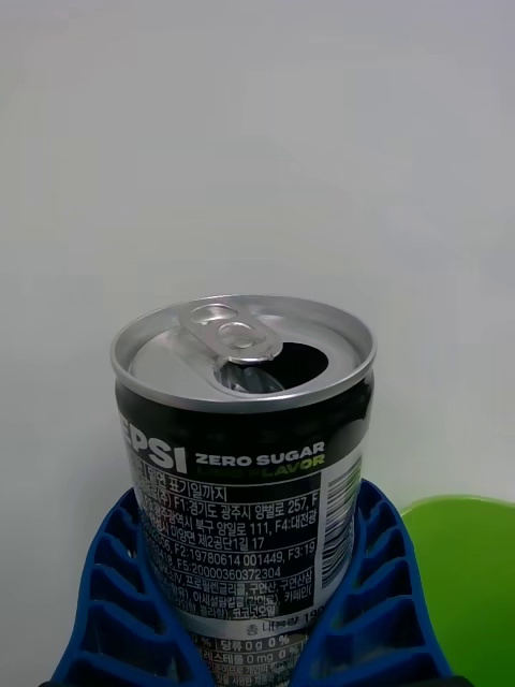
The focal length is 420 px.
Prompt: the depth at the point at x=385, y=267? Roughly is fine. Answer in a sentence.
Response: It's 28cm away.

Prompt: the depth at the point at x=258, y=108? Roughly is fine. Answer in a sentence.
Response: It's 25cm away.

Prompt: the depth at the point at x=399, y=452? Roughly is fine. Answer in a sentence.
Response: It's 32cm away.

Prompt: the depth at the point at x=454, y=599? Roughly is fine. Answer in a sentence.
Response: It's 33cm away.

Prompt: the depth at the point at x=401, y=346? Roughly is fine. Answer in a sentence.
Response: It's 29cm away.

